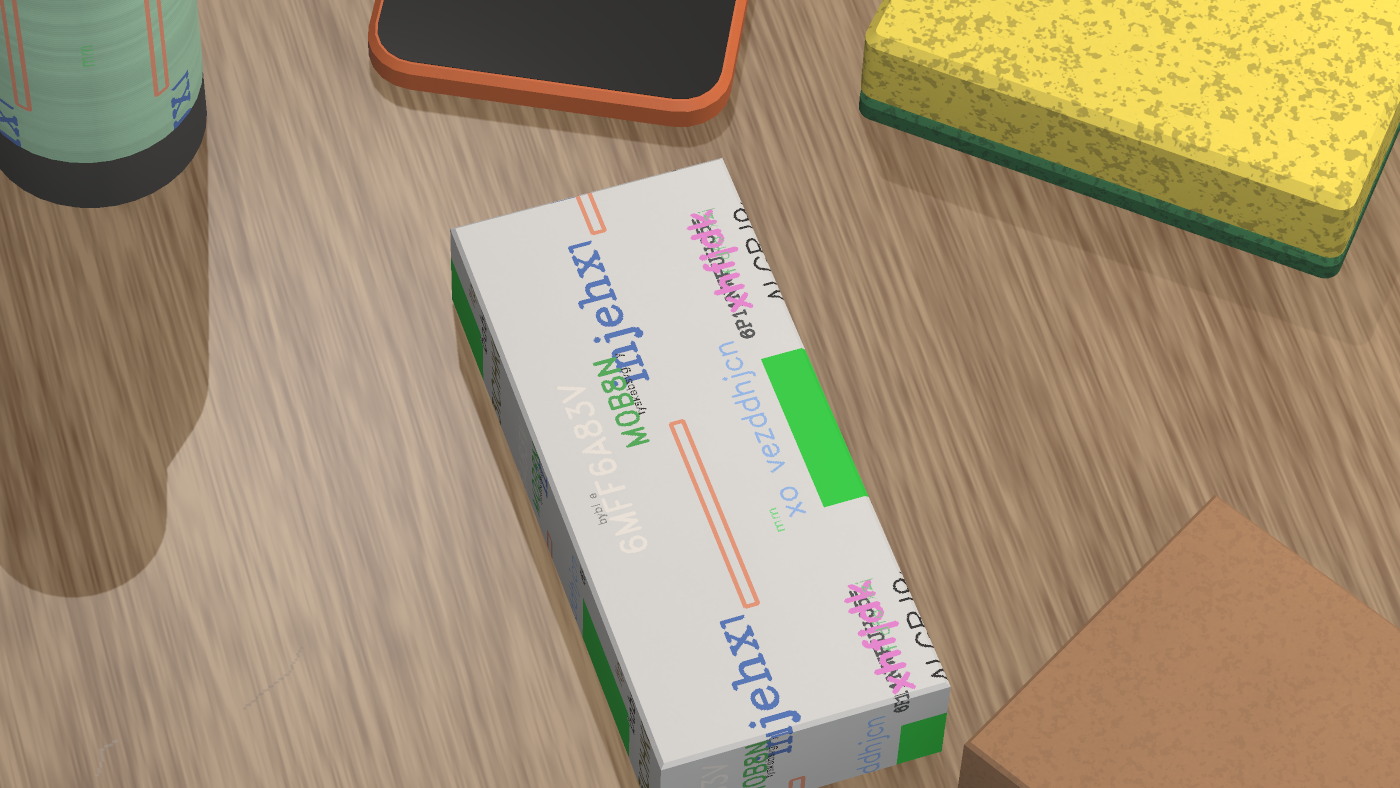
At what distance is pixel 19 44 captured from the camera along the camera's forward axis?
0.910 metres

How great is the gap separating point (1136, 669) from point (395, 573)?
0.141 meters

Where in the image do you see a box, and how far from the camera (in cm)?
[696, 489], 88.7 cm

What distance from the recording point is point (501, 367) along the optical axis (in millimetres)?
905

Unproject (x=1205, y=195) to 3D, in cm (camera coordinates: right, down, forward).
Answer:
(9.9, -3.9, 94.2)

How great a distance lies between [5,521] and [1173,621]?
0.220 m

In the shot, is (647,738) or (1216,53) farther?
(1216,53)

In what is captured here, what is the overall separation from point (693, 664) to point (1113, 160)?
0.148m

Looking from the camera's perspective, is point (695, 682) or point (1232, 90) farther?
point (1232, 90)

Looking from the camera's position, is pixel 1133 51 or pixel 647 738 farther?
pixel 1133 51

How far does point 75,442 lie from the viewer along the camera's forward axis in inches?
36.19

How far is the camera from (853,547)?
0.881 metres

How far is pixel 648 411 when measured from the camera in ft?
2.942

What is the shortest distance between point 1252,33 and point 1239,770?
0.165m

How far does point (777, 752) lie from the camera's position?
86.4 centimetres

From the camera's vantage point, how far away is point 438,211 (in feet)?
3.123

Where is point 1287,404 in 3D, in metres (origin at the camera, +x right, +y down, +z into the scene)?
(0.114, 0.002, 0.932)

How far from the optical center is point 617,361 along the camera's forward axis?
903mm
